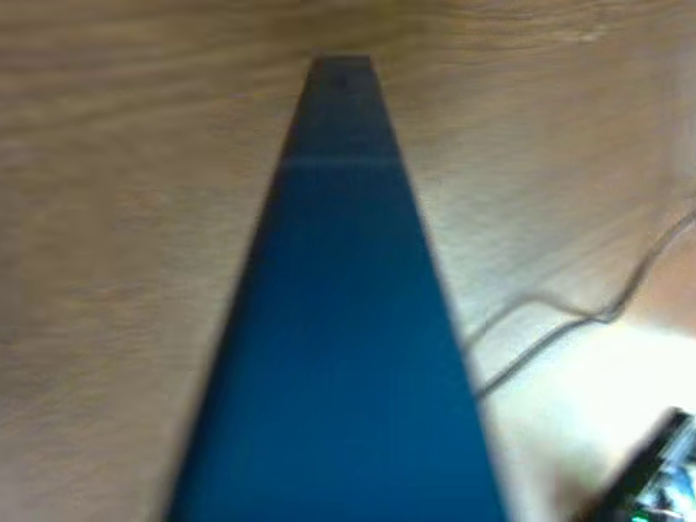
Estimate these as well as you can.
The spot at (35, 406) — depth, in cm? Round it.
15 cm

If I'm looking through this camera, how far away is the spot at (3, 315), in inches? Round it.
5 in

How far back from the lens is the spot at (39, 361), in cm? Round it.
15 cm

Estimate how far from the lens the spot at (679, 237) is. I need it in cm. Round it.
46 cm

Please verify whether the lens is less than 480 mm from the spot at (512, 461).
Yes

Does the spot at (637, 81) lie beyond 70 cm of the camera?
No

